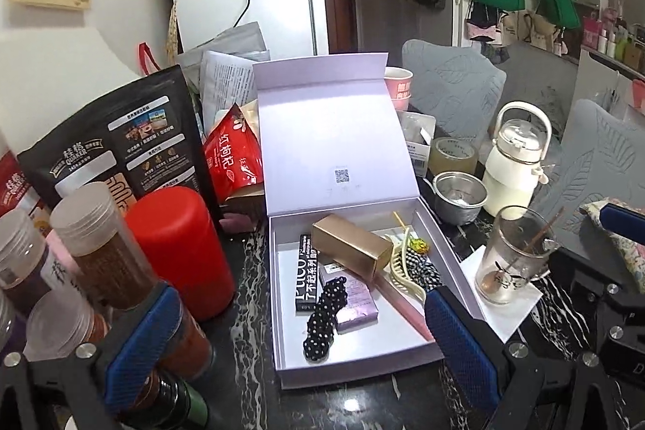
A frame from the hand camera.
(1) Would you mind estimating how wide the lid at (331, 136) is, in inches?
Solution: 8.6 in
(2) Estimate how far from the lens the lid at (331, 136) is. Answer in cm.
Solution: 44.4 cm
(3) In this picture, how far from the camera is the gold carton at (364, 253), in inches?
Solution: 13.4 in
